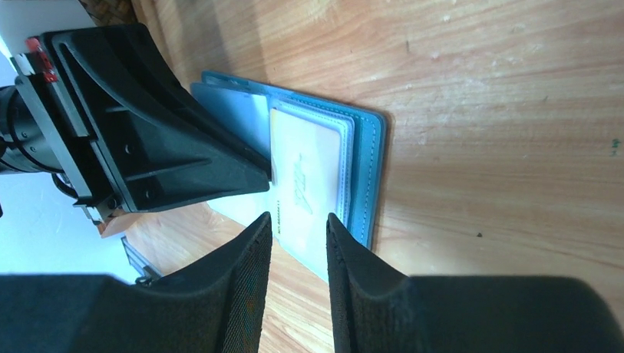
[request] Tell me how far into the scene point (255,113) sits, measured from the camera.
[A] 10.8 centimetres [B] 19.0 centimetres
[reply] [B]
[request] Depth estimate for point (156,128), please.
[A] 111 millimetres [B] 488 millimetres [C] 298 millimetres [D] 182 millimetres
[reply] [D]
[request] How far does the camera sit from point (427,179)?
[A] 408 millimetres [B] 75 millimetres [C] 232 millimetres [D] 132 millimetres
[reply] [D]
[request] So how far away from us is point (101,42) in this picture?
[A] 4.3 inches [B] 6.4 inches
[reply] [B]
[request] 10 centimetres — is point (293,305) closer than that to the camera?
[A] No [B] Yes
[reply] [A]
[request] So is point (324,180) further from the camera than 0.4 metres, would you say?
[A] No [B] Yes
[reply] [A]
